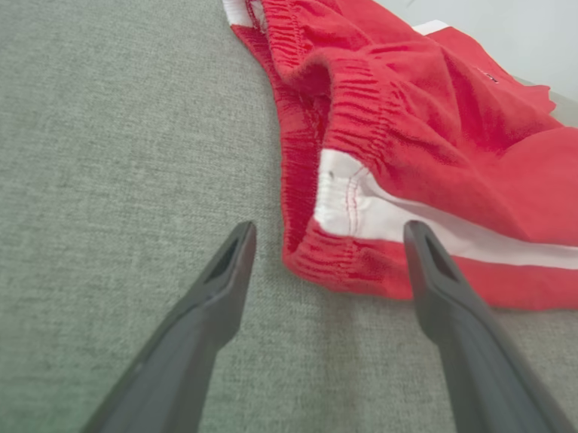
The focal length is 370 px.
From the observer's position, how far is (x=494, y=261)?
150mm

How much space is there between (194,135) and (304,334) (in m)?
0.091

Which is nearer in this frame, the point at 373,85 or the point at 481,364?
the point at 481,364

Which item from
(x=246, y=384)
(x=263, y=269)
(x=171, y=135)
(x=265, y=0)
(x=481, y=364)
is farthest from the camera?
(x=265, y=0)

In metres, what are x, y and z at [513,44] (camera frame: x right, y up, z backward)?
(0.353, 0.273, -0.538)

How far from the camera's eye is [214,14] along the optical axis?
230 mm

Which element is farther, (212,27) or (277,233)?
(212,27)

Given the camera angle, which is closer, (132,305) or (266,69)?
(132,305)

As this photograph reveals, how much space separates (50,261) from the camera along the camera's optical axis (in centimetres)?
11.0

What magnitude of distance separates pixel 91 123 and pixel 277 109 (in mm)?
76

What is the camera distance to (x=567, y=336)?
15.2 cm

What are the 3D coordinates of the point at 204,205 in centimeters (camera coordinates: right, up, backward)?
(-3.0, 0.4, -13.5)

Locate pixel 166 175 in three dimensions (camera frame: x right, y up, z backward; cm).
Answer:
(-4.4, 1.5, -13.8)

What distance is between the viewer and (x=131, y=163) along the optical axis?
0.450 ft

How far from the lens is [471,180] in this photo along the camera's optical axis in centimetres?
12.9

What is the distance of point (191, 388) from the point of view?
0.069m

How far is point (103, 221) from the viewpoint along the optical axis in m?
0.122

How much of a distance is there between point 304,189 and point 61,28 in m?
0.140

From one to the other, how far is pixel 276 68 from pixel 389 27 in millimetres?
94

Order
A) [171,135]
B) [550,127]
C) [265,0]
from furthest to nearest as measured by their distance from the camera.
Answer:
[550,127] > [265,0] > [171,135]

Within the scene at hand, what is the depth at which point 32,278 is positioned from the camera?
0.106m

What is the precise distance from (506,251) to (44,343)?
170 mm

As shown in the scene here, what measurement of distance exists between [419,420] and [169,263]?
0.095 meters
